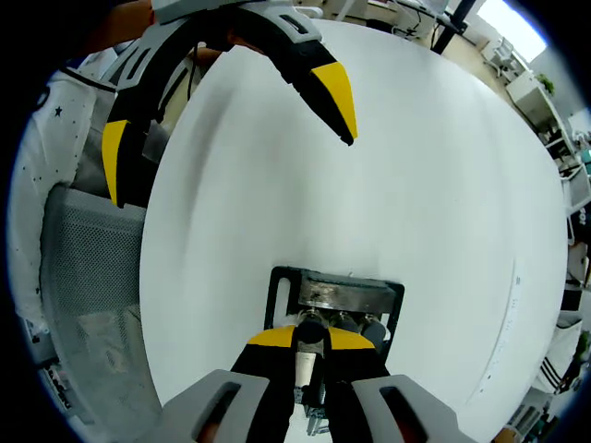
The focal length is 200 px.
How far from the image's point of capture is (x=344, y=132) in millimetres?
93

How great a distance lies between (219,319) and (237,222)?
0.107 m

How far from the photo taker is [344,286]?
143mm

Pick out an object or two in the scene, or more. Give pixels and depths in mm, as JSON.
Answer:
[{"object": "dark round rubber stopper", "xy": [312, 326], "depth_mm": 114}]

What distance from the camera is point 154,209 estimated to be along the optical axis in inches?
7.63

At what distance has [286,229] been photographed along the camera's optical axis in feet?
0.625

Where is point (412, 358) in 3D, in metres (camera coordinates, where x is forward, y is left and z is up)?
(0.175, -0.131, -0.153)

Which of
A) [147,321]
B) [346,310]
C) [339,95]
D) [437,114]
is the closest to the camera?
[339,95]

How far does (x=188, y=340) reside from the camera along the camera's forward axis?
180 mm

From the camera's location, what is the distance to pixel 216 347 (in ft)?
0.587

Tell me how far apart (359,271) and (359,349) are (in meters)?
0.114

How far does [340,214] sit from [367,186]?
0.043 m

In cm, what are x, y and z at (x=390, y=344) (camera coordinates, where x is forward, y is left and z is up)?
(17.6, -9.4, -12.4)

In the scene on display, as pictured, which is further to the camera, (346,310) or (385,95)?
(385,95)

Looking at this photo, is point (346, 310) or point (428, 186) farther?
point (428, 186)

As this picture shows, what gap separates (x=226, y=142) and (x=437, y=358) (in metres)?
0.382

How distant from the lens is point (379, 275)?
7.30 inches

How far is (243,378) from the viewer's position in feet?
0.165
